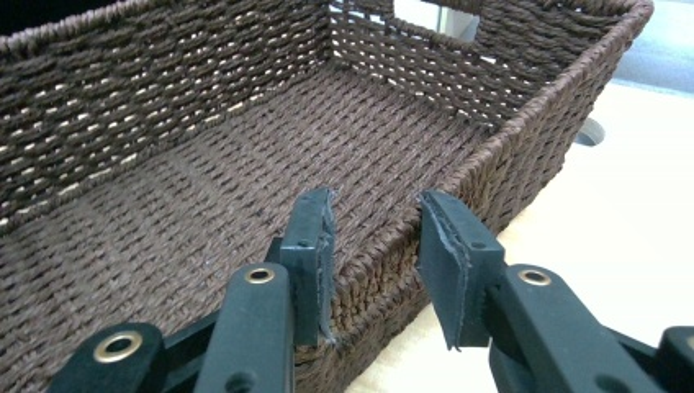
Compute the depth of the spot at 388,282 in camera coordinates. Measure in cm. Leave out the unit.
12.5
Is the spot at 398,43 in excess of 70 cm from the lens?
Nope.
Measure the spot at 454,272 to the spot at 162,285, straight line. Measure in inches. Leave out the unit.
7.6
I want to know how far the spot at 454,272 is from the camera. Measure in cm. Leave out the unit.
8.0
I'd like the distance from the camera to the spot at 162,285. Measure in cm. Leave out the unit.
21.3
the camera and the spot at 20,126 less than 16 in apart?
Yep.
